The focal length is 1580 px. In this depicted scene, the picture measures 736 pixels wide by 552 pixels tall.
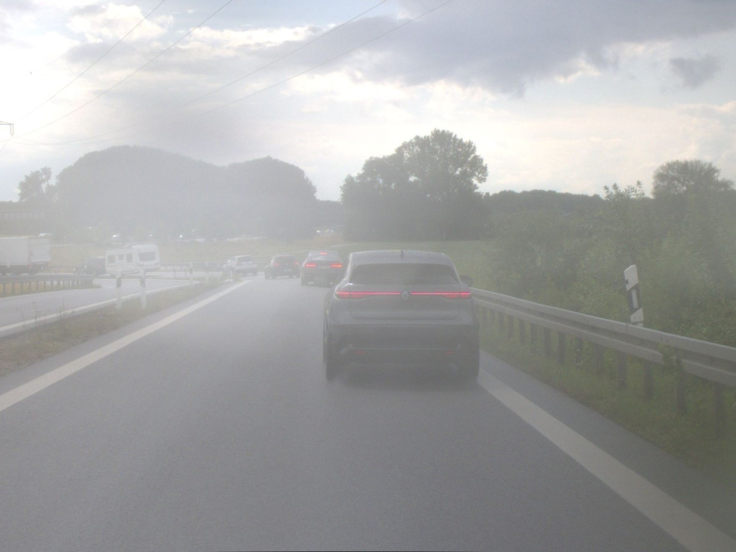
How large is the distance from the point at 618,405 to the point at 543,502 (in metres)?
5.83

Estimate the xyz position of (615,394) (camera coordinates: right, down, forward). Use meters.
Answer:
(2.48, 1.18, 15.86)

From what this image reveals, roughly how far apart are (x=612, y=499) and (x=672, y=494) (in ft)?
1.73

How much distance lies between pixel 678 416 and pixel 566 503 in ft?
15.7

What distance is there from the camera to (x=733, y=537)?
8.48m

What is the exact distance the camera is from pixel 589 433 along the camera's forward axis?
1358cm

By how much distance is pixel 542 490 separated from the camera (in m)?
10.0

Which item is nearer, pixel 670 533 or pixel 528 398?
pixel 670 533

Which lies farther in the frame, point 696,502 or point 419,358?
point 419,358

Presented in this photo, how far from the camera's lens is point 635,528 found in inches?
341

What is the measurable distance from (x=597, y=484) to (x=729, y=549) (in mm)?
2215

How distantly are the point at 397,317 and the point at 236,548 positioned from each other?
8.98 metres

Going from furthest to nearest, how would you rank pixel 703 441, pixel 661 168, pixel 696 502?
1. pixel 661 168
2. pixel 703 441
3. pixel 696 502

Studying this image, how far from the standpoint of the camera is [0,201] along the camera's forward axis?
49.7 feet

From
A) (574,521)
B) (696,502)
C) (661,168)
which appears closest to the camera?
(574,521)

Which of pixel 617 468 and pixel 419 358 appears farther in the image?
pixel 419 358

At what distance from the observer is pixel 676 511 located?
30.5 ft

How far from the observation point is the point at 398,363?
16846 mm

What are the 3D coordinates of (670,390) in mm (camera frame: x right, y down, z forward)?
(3066, 1148, 16015)

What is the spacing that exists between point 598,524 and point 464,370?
802cm

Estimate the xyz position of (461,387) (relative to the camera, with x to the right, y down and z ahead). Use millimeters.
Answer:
(995, 1181, 16835)

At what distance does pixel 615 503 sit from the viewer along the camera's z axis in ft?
31.1

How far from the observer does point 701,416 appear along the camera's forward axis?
14.1 meters
